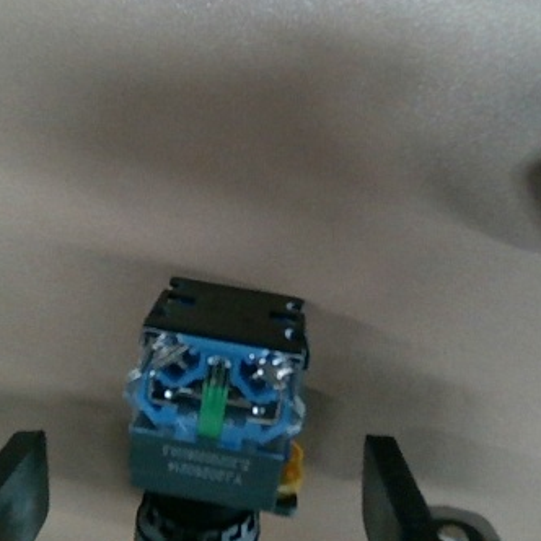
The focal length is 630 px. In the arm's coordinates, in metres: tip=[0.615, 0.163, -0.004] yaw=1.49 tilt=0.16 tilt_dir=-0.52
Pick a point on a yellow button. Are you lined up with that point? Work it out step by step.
Yellow button: at (212, 440)
Where the gripper would land: (210, 456)
Offset right in the image ≈ 0.004 m
Offset up in the image ≈ 0.023 m
Image right, in the arm's axes = (cos(yaw), sin(yaw)) = (cos(1.49), sin(1.49)) = (0.081, 0.997)
Image up, in the arm's axes = (-sin(yaw), cos(yaw)) = (-0.997, 0.081)
Move = offset right × image right + offset up × image up = 0.004 × (0.081, 0.997) + 0.023 × (-0.997, 0.081) = (-0.023, 0.006) m
Goal = tip + move = (0.615, 0.163) + (-0.023, 0.006) = (0.592, 0.169) m
Distance to move = √((-0.023)² + 0.006²) = 0.024 m
Lined up (within 0.02 m)? 0.024 ≥ 0.02, so no
